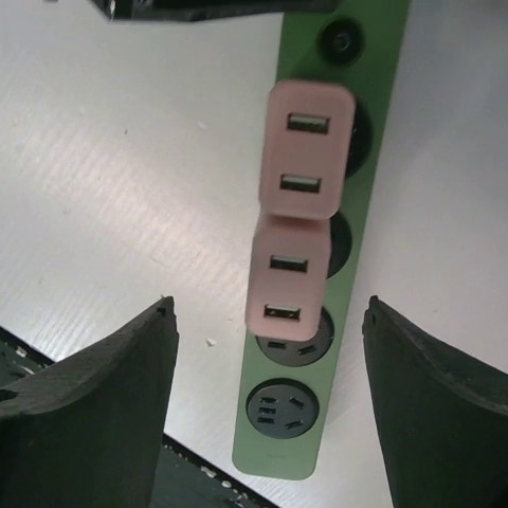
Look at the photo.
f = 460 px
For reaching the socket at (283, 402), does the long power strip at (339, 50) go up or down in the picture?
[A] up [B] down
[B] down

Which lateral direction decreases the gripper's distance from the long power strip at (339, 50)?
[A] right [B] left
[A] right

Relative to the green power strip at (270, 457), where is the long power strip at (339, 50) along the camera's left/right, up/down and forward/back axes?
[A] 26mm left, 184mm up, 77mm back [B] 26mm right, 184mm up, 77mm back [C] 26mm right, 184mm down, 77mm back [D] 26mm left, 184mm down, 77mm back
[B] 26mm right, 184mm up, 77mm back

